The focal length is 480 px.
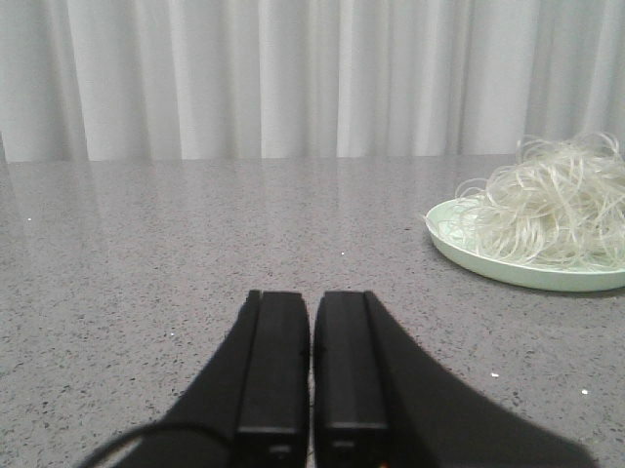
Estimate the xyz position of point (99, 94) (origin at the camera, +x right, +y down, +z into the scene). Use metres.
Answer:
(-0.344, -0.190, 0.776)

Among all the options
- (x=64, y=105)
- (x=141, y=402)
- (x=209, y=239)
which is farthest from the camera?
(x=64, y=105)

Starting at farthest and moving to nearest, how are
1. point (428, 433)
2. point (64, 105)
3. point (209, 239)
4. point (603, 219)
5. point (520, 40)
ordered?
point (64, 105) > point (520, 40) > point (209, 239) > point (603, 219) > point (428, 433)

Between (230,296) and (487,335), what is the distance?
0.18m

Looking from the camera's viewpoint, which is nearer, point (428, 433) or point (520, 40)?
point (428, 433)

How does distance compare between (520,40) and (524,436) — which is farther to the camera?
(520,40)

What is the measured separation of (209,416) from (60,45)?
0.85 m

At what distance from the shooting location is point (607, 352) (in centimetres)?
27.7

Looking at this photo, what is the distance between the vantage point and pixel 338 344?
3.74 inches

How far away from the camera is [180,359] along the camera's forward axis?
0.28 metres

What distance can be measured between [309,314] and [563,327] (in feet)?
0.53

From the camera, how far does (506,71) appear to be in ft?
2.50

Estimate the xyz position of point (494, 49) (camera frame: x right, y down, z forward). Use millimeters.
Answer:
(284, -256, 757)

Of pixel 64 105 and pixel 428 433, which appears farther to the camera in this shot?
pixel 64 105

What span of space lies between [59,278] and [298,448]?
1.228 ft

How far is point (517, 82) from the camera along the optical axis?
762 millimetres

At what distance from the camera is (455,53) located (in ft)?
2.52

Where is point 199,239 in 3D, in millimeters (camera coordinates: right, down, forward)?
(-109, 26, 461)

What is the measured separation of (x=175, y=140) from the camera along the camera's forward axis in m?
0.81

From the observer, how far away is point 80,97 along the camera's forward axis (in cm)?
77.4

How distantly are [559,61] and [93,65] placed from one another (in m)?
0.74

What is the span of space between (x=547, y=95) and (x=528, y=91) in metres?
0.05

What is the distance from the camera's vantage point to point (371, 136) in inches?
32.00
